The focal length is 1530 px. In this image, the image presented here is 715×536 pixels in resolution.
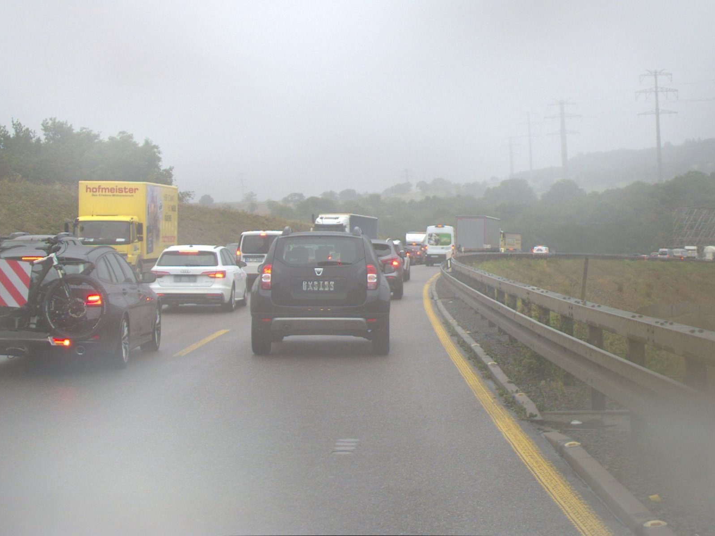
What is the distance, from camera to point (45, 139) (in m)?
16.0

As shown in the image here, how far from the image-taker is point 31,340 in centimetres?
1591

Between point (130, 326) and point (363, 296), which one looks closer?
point (130, 326)

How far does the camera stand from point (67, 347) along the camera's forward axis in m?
15.8

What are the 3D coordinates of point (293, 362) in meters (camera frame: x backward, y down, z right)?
(-18.94, 1.16, -0.79)

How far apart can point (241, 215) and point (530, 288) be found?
4.46m

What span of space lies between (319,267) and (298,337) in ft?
3.02

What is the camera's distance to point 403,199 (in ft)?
52.6

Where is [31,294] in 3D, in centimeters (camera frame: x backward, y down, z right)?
(-1596, 27, -341)

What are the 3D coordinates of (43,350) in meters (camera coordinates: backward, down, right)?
(-15.95, 0.86, -3.27)

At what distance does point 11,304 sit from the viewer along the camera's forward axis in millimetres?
15941

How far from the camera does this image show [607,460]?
393 inches

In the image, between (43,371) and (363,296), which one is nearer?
(43,371)

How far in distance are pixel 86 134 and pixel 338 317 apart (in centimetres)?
442

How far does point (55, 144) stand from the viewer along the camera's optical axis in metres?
16.0

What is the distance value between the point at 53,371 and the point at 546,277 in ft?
17.2

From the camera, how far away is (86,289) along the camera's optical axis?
1605 cm

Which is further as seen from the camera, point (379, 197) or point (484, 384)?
point (379, 197)

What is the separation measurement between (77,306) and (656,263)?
19.8 ft

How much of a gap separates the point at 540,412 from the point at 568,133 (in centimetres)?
290

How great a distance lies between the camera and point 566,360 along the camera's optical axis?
15.9 meters
